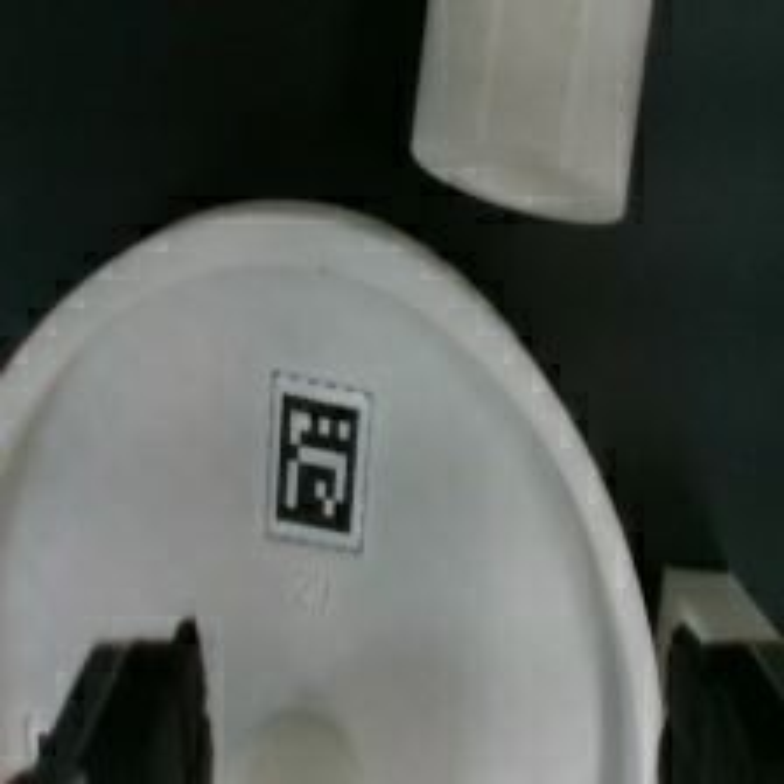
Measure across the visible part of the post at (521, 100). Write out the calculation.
True size ≈ 4.1 cm
Opposite edges: (417, 87), (636, 115)
Apparent size = √((636 - 417)² + (115 - 87)²) = 221 px
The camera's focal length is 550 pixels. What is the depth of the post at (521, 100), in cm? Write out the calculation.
Depth = focal length · true size / apparent size = 550 · 4.1 / 221 = 10.2 cm
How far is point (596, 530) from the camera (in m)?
0.13
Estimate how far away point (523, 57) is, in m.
0.10
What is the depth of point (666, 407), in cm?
15.0
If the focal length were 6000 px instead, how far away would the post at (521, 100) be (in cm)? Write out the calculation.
Depth = focal length · true size / apparent size = 6000 · 4.1 / 221 = 111.3 cm
